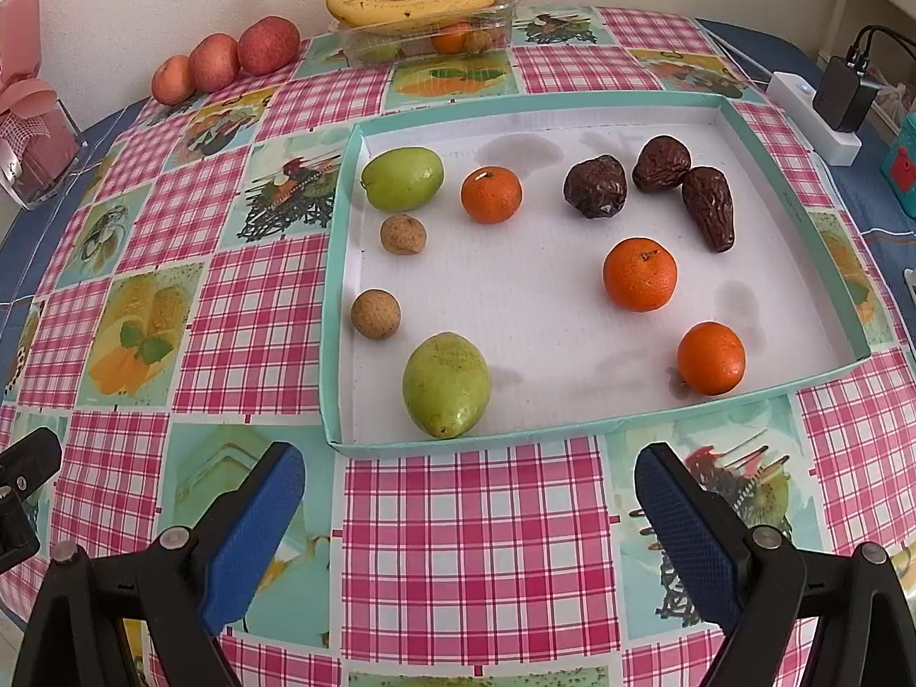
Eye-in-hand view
Reading the scene right to left like a line of text, which comes first, the orange @ 639,270 or the white power strip?
a: the orange
b: the white power strip
Answer: b
In standard pixel coordinates, does the orange @ 639,270 have a smaller x-coordinate than the rounder green fruit @ 403,178?
a: yes
b: no
Answer: b
If you scanned the image starting at its right edge, which would you reach last, the white power strip or the rounder green fruit @ 403,178?
a: the white power strip
b: the rounder green fruit
Answer: b
When handing tools across in bottom-to-top image order, which of the white power strip or the orange @ 639,270 passes over first?
a: the orange
b: the white power strip
Answer: a
If you convert top-origin pixel y to y-up coordinates using y' = height - y, which has the smaller y', the orange @ 639,270 or the white power strip?
a: the orange
b: the white power strip
Answer: a
